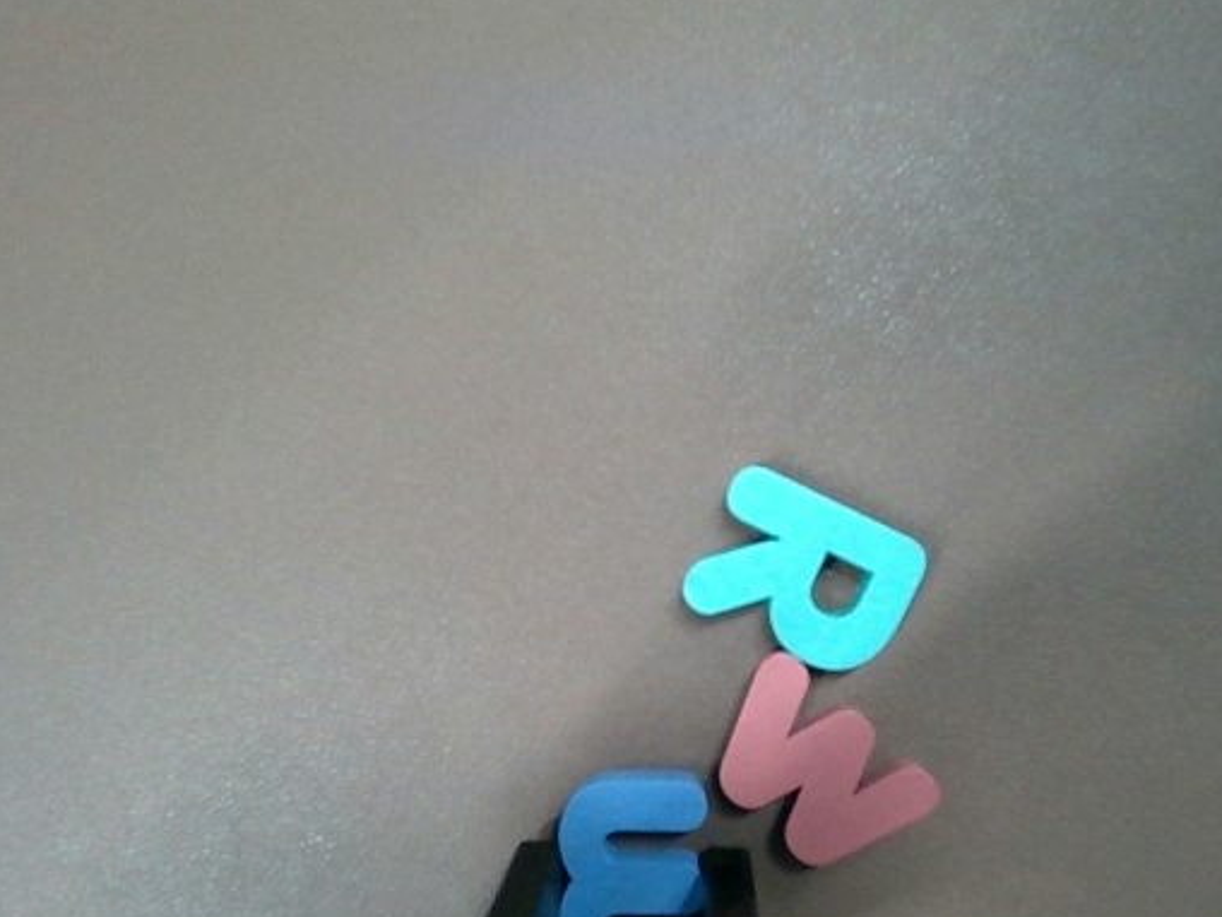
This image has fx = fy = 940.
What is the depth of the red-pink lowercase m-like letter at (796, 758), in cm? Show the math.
Real size ≈ 3.1 cm
Endpoints: (742, 711), (885, 835)
Size in the image = √((885 - 742)² + (835 - 711)²) = 189 px
Distance from the camera = focal length · real size / size in the image = 940 · 3.1 / 189 = 15.4 cm
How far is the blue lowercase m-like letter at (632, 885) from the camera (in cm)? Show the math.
Real size ≈ 2.2 cm
Endpoints: (566, 885), (703, 885)
Size in the image = 703 - 566 = 137 px
Distance from the camera = focal length · real size / size in the image = 940 · 2.2 / 137 = 15.1 cm
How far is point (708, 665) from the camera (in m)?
0.16
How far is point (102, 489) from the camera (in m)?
0.16
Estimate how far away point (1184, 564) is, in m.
0.15
